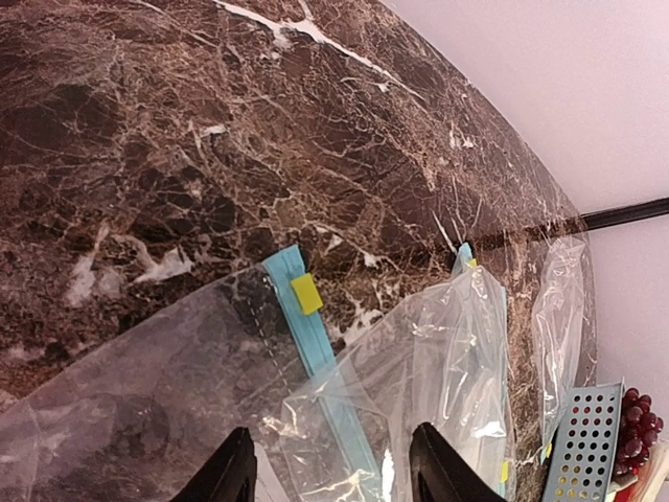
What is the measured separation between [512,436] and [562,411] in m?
0.138

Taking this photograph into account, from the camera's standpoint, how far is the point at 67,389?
0.082m

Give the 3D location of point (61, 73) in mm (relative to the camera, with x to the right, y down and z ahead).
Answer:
(-93, -63, 92)

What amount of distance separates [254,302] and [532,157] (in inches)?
16.83

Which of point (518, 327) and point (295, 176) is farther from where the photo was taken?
point (518, 327)

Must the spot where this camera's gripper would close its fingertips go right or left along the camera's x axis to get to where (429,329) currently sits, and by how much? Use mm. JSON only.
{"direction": "right", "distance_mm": 54}

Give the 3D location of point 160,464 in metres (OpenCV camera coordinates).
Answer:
(-0.054, 0.070, 0.095)

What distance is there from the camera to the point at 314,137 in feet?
0.531

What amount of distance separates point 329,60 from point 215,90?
7.8cm

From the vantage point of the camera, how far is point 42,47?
87mm

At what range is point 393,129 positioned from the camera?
204 millimetres

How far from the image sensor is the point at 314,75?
0.169m

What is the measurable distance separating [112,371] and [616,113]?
1.832ft

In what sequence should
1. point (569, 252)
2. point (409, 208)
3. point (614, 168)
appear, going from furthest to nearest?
point (614, 168) > point (569, 252) > point (409, 208)

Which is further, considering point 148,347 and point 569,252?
point 569,252

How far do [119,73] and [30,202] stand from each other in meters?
0.057

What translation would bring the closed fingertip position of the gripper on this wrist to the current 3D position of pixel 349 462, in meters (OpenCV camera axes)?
(0.008, 0.038, 0.047)

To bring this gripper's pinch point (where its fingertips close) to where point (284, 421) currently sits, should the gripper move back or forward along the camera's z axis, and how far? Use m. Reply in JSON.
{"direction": "forward", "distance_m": 0.033}

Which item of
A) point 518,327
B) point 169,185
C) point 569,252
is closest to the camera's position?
point 169,185

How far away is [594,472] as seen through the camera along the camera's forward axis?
0.272 m

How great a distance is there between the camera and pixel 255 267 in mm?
132

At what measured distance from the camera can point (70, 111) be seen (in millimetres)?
94

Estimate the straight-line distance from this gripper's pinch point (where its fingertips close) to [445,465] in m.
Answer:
0.035

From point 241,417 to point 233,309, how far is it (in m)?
0.039

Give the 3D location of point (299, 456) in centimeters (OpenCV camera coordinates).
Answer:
(-1.0, 8.0, 12.5)

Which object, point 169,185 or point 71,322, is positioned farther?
point 169,185

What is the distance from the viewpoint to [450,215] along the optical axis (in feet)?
0.748
